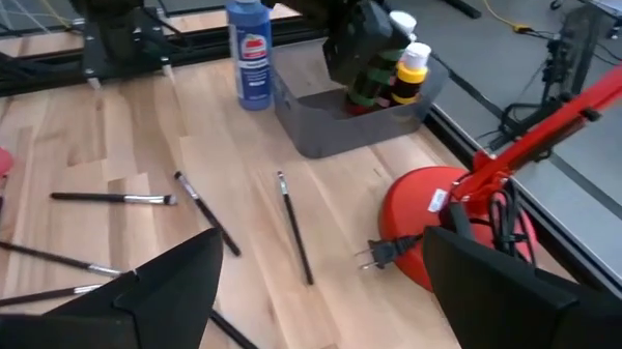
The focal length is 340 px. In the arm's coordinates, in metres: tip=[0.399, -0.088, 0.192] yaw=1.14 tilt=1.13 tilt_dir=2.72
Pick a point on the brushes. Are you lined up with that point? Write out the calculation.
Brushes: at (295, 228)
Going straight down, the gripper lands: below the picture
Gap right in the picture ≈ -0.015 m
Gap up in the picture ≈ 0.141 m
Picture right, in the arm's axes = (cos(yaw), sin(yaw)) = (cos(1.14), sin(1.14)) = (0.418, 0.909)
Picture up, in the arm's axes = (-sin(yaw), cos(yaw)) = (-0.909, 0.418)
Move = gap right · picture right + gap up · picture up = -0.015 · (0.418, 0.909) + 0.141 · (-0.909, 0.418) = (-0.134, 0.045) m
New position = tip + move = (0.399, -0.088) + (-0.134, 0.045) = (0.265, -0.043) m
Distance to move = √((-0.134)² + 0.045²) = 0.141 m
Lined up (within 0.02 m)? 0.141 ≥ 0.02, so no
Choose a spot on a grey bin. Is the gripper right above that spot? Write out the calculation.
Grey bin: at (358, 121)
Going straight down, the gripper lands: below the picture
Gap right in the picture ≈ 0.056 m
Gap up in the picture ≈ 0.260 m
Picture right, in the arm's axes = (cos(yaw), sin(yaw)) = (cos(1.14), sin(1.14)) = (0.418, 0.909)
Picture up, in the arm's axes = (-sin(yaw), cos(yaw)) = (-0.909, 0.418)
Move = gap right · picture right + gap up · picture up = 0.056 · (0.418, 0.909) + 0.260 · (-0.909, 0.418) = (-0.213, 0.160) m
New position = tip + move = (0.399, -0.088) + (-0.213, 0.160) = (0.186, 0.072) m
Distance to move = √((-0.213)² + 0.160²) = 0.266 m
Lined up (within 0.02 m)? 0.266 ≥ 0.02, so no
